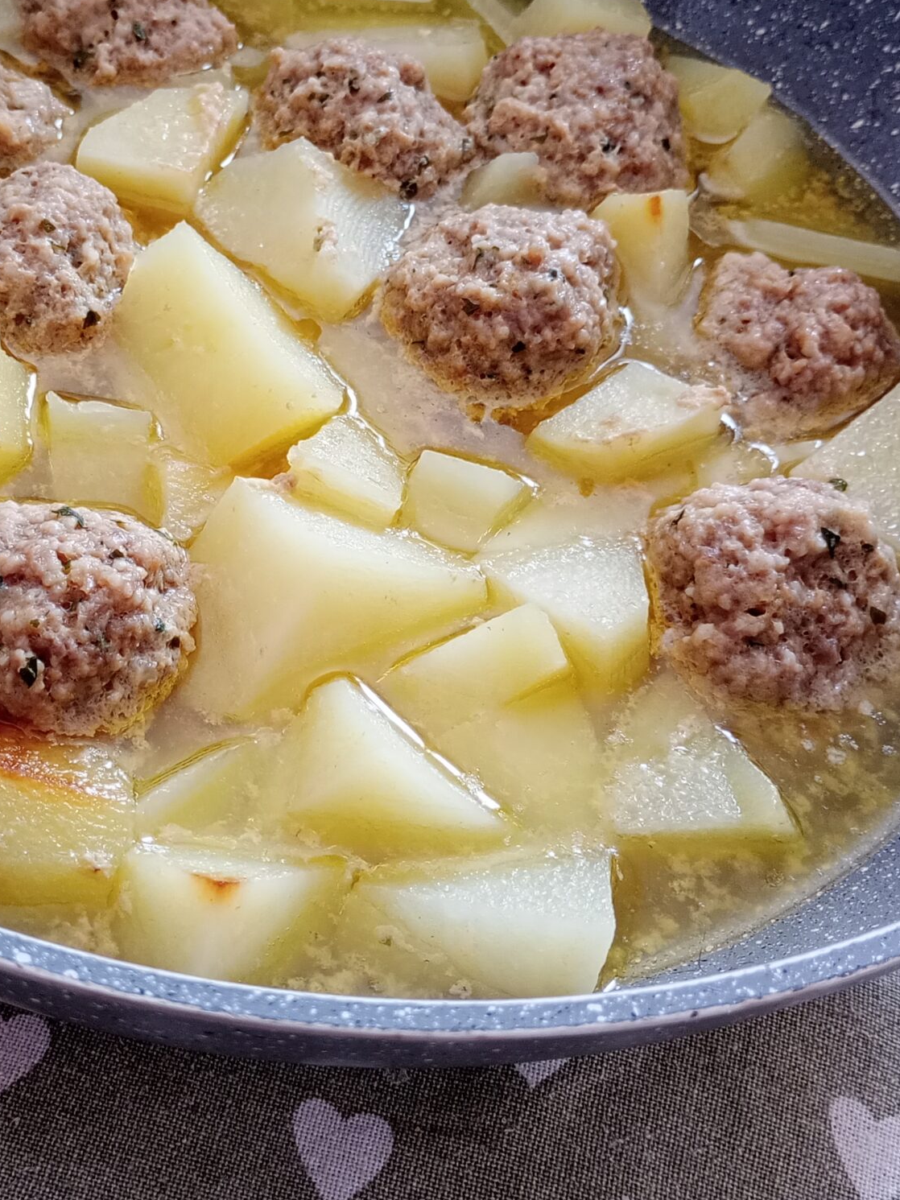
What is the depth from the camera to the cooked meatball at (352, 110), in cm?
33.0
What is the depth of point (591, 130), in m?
0.321
